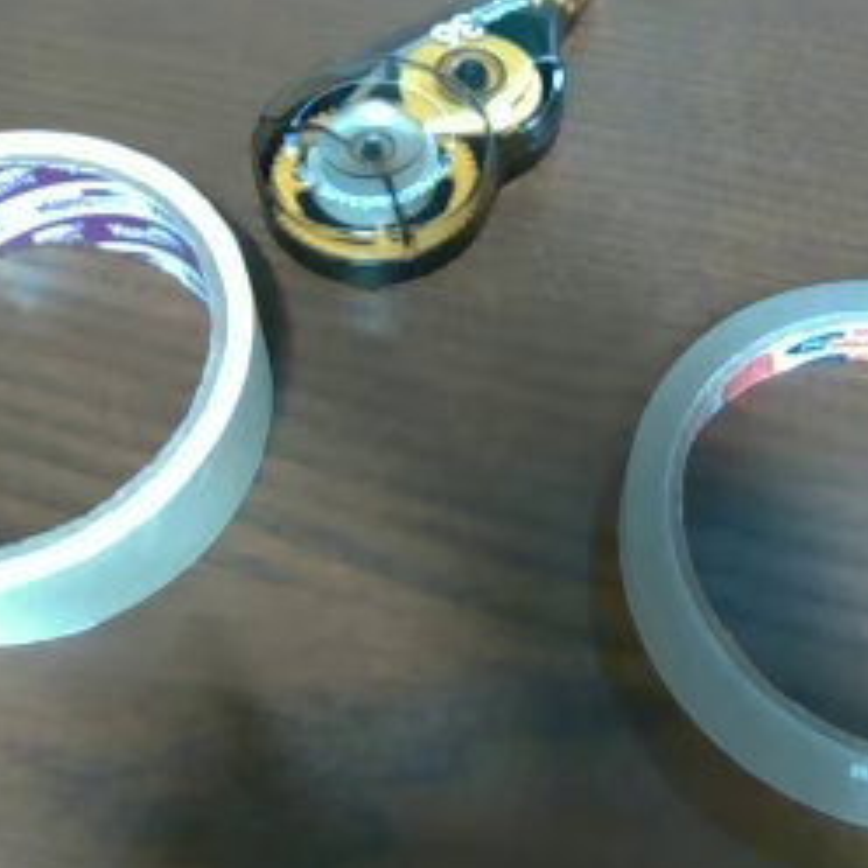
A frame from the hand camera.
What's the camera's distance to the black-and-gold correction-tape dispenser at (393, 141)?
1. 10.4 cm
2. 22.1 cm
2
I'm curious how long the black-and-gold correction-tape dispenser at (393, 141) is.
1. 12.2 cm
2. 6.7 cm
2
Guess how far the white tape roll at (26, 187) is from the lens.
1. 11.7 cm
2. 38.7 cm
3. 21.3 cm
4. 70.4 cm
3
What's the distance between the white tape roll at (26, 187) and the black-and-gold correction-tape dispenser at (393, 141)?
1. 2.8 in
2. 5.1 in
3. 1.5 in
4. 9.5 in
1
